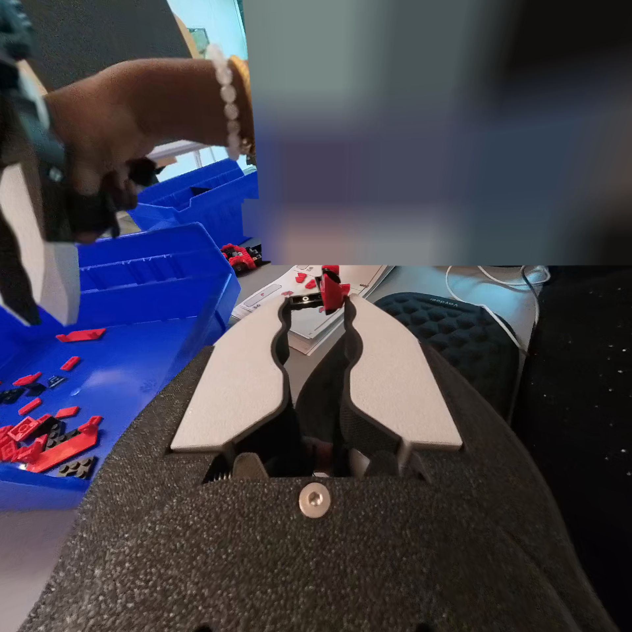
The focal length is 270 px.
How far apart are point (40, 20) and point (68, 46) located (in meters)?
0.035

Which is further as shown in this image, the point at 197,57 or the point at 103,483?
the point at 197,57

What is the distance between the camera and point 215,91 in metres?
0.178

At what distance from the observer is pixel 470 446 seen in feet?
0.204

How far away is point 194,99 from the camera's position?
0.585 feet

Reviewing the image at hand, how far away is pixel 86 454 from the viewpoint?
0.664 feet

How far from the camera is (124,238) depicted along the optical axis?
25.4cm

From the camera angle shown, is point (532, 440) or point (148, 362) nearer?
point (532, 440)

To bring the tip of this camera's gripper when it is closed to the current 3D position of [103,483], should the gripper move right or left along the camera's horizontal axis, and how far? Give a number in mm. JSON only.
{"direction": "left", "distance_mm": 45}

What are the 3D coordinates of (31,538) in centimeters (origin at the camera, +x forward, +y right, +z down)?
(16.5, -17.7, 13.9)

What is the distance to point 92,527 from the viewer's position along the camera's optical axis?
0.050 m

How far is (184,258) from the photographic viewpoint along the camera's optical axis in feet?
0.868

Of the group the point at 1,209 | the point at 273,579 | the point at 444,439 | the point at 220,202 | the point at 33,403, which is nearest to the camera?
the point at 273,579

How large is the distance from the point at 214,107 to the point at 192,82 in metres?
0.017

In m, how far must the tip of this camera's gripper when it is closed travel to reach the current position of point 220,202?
0.361

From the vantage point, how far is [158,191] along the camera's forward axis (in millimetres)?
527

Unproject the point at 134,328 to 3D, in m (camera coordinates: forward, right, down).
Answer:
(0.313, -0.215, 0.015)

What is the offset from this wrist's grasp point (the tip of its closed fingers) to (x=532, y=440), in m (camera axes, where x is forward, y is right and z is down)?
(0.012, 0.128, 0.082)

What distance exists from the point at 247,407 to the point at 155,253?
0.833 feet

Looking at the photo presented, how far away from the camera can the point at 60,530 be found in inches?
6.52

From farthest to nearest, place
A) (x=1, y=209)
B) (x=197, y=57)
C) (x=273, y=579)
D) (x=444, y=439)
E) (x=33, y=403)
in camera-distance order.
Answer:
(x=197, y=57) > (x=33, y=403) > (x=1, y=209) > (x=444, y=439) > (x=273, y=579)

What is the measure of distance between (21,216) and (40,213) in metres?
0.015

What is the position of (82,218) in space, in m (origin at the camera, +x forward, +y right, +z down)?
(0.164, -0.145, -0.060)

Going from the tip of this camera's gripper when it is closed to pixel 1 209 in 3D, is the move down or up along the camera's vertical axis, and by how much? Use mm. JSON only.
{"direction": "up", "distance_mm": 52}

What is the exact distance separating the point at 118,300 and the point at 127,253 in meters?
0.065

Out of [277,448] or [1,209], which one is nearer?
[277,448]
